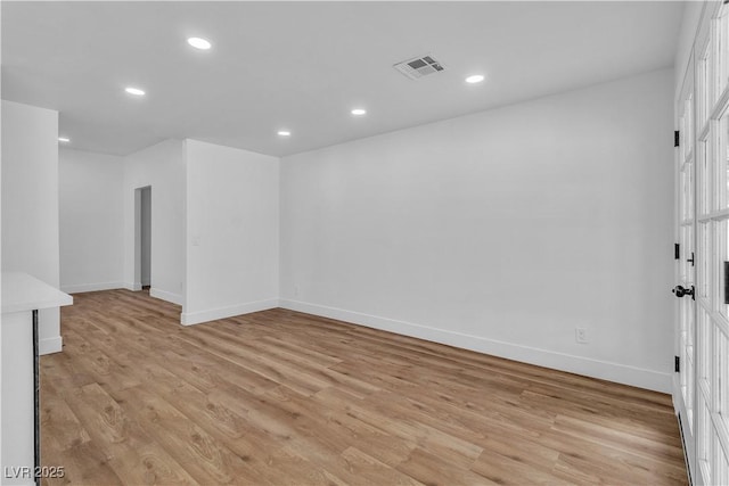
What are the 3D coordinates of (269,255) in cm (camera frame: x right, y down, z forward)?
(-156, 21, 566)

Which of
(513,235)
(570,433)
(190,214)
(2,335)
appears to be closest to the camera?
(2,335)

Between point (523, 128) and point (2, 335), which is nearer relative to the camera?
point (2, 335)

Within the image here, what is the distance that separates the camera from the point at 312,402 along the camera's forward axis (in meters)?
2.52

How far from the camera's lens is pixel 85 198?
6.65m

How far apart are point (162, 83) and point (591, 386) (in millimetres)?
4351

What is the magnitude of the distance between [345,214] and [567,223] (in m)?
2.72

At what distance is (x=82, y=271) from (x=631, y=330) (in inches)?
335

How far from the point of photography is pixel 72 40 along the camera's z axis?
2.29 m

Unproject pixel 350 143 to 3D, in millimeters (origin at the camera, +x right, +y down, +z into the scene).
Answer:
(-196, -1367, 4754)

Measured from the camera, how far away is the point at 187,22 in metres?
2.08

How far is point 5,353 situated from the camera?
140 centimetres

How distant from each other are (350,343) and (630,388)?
2540 mm

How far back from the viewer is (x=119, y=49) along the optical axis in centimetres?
239

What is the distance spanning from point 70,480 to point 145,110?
3.35 metres

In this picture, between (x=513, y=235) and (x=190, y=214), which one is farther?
(x=190, y=214)

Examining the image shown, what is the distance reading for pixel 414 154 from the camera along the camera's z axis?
4086mm

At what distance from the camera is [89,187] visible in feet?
21.9

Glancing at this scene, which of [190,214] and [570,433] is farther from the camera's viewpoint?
[190,214]

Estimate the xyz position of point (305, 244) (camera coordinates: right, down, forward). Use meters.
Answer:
(-0.91, 0.02, 5.34)

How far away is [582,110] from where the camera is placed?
2.97 m

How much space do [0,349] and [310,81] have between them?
255 cm

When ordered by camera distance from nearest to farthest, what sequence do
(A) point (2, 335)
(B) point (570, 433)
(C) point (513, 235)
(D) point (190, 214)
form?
1. (A) point (2, 335)
2. (B) point (570, 433)
3. (C) point (513, 235)
4. (D) point (190, 214)
